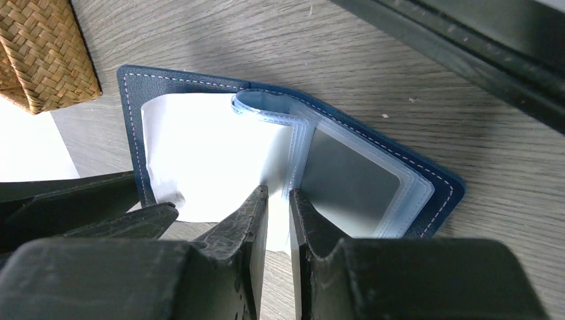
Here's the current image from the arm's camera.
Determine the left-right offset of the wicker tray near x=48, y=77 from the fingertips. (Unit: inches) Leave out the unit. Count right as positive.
-8.6

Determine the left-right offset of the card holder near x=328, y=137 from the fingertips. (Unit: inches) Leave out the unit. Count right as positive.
0.9

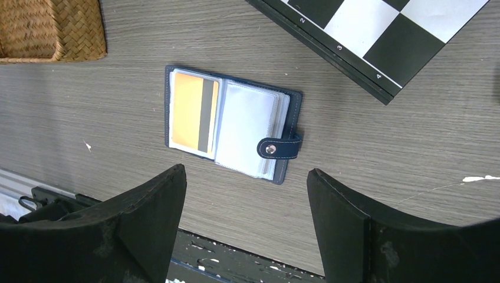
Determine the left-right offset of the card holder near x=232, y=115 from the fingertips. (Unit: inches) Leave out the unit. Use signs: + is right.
-0.7

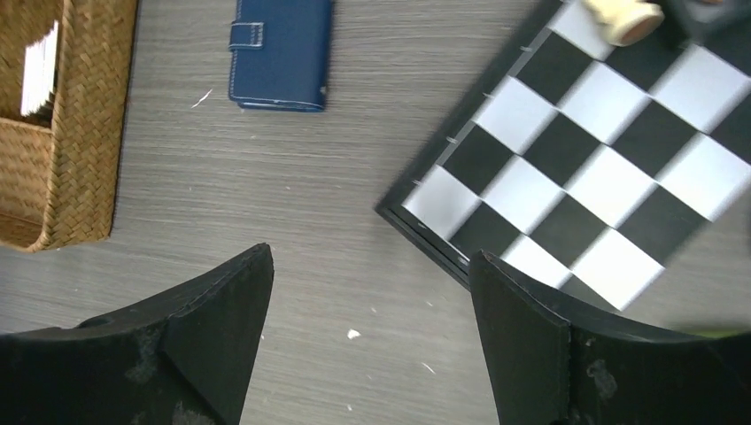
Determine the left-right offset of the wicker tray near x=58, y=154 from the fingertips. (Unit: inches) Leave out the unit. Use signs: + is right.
-9.9

